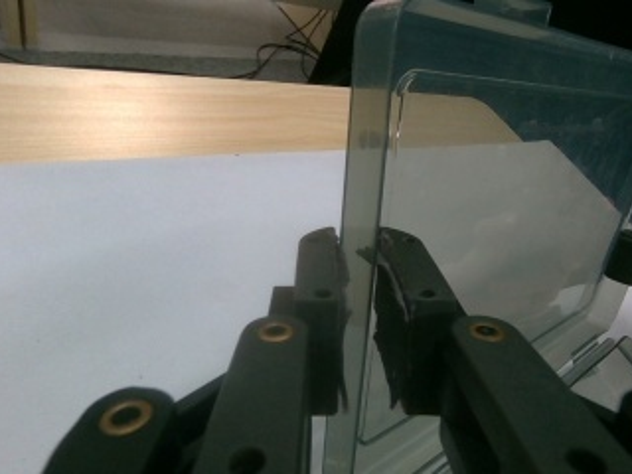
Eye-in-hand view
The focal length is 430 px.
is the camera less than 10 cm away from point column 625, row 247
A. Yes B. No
B
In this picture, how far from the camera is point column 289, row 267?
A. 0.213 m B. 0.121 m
A
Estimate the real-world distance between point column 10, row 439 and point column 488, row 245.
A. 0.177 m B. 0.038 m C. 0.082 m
A
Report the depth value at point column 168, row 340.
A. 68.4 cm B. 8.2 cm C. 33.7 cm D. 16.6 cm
D
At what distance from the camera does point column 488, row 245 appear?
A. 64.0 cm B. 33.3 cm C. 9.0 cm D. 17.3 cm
D
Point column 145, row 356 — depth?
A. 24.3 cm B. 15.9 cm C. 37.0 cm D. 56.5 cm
B
